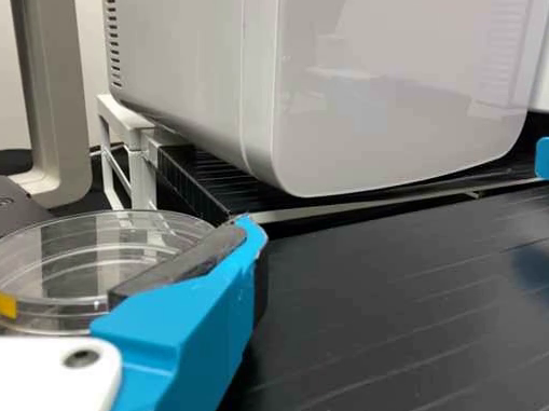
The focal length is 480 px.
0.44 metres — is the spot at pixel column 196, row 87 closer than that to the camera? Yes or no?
yes
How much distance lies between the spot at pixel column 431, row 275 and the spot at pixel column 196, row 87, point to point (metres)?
About 0.197 metres.
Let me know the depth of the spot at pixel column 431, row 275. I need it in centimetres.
23.4 centimetres, roughly.
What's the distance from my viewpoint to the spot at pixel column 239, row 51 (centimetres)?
Estimated at 27.5 centimetres.
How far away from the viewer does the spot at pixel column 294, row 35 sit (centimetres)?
Roughly 25.5 centimetres.
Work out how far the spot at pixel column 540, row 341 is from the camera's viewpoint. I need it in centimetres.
19.0 centimetres.
